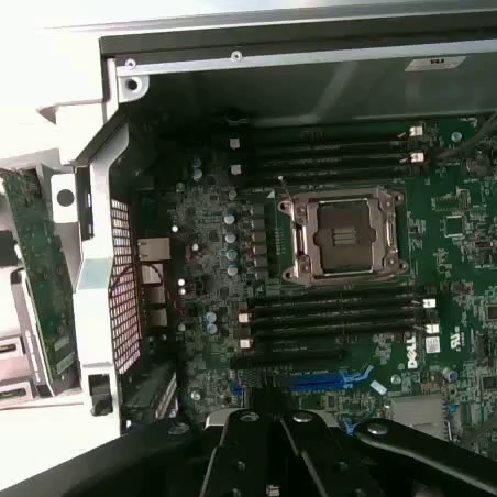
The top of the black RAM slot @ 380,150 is 20 mm above the table.
